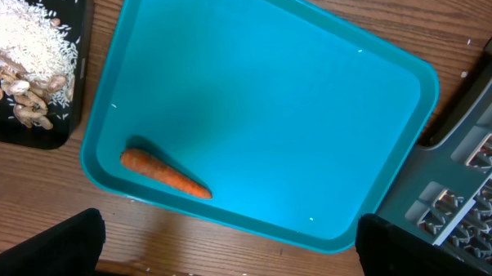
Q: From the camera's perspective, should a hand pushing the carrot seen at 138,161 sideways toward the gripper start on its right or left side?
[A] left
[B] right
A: A
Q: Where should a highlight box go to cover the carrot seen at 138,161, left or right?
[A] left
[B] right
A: A
